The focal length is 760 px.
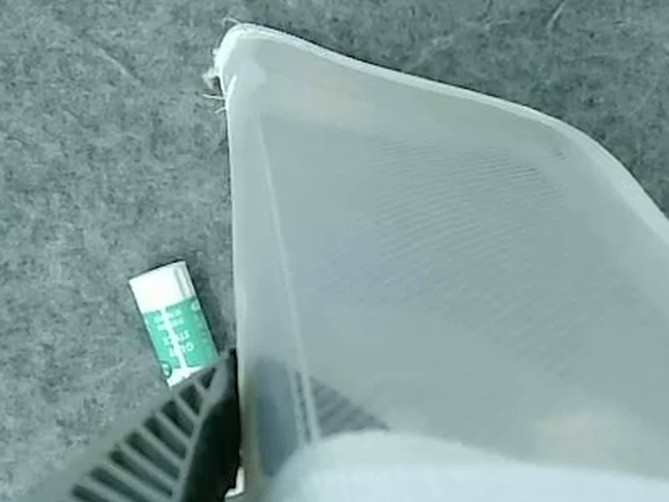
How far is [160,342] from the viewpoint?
0.839 feet

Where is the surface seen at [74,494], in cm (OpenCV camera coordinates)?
(-3.1, 2.9, 9.0)

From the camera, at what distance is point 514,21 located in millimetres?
265

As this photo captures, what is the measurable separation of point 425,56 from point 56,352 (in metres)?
0.160

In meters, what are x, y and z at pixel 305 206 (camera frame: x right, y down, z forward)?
(-0.009, -0.014, 0.246)

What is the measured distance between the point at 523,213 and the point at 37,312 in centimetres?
16.7

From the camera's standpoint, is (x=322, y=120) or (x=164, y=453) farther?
(x=322, y=120)

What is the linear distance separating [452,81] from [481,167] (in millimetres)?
31

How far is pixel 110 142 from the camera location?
0.253 meters

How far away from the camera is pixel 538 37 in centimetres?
26.6

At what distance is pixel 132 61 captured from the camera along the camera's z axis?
252 millimetres

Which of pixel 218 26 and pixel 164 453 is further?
pixel 218 26

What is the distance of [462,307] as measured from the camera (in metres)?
0.257

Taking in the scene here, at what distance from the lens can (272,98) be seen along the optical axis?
0.258 meters

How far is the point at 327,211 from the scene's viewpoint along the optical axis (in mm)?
248

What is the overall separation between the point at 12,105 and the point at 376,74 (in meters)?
0.120

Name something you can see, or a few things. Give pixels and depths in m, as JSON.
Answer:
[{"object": "glue stick", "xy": [174, 325], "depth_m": 0.256}]
